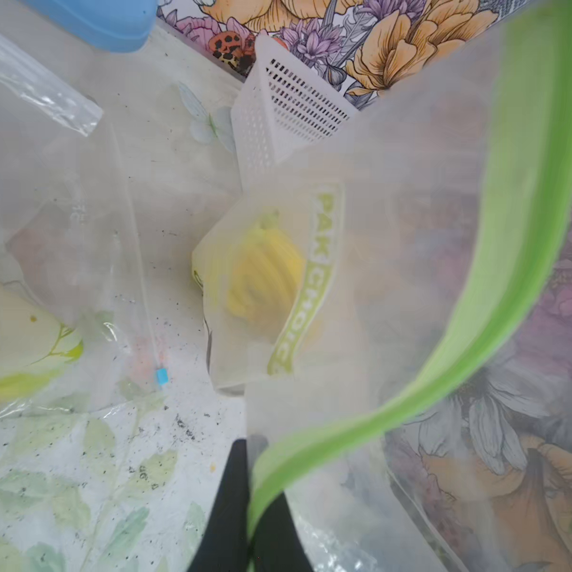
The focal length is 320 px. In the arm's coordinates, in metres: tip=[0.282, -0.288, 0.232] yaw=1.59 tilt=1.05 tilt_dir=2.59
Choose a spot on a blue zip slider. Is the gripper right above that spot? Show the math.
Blue zip slider: pixel (161, 377)
Going straight down, the gripper lands at: (54, 424)
Error right in the picture ≈ 0.089 m
Error up in the picture ≈ 0.037 m
Picture right, in the arm's axes = (cos(yaw), sin(yaw)) = (cos(1.59), sin(1.59)) = (-0.019, 1.000)
Picture up, in the arm's axes = (-sin(yaw), cos(yaw)) = (-1.000, -0.019)
Move = error right × picture right + error up × picture up = 0.089 × (-0.019, 1.000) + 0.037 × (-1.000, -0.019) = (-0.039, 0.088) m
Target = tip + move = (0.282, -0.288) + (-0.039, 0.088) = (0.243, -0.200) m
Distance to move = √((-0.039)² + 0.088²) = 0.096 m
Lined up (within 0.02 m)? 0.096 ≥ 0.02, so no
